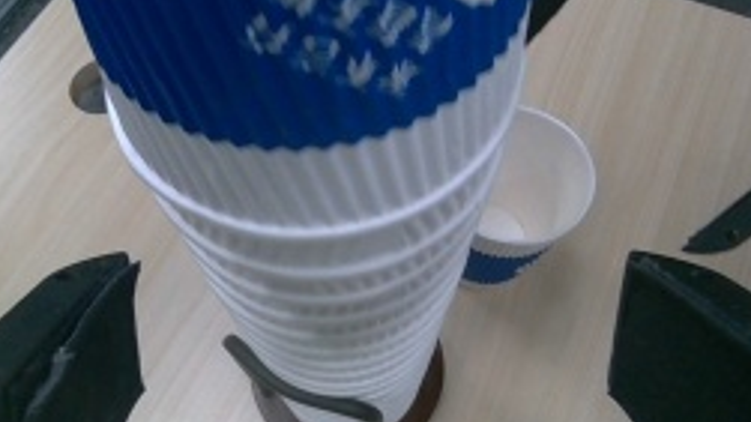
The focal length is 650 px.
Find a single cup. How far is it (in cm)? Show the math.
Position in the image: (534, 196)
Opposite edges: (513, 276), (565, 126)
Apparent size = sqrt((565 - 513)**2 + (276 - 126)**2) = 159 px
Actual size ~ 8.1 cm
Depth = focal length * actual size / apparent size = 650 * 8.1 / 159 = 33.1 cm
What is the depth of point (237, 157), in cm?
9.5
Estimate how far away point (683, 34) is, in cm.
46.0
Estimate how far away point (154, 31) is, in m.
0.08
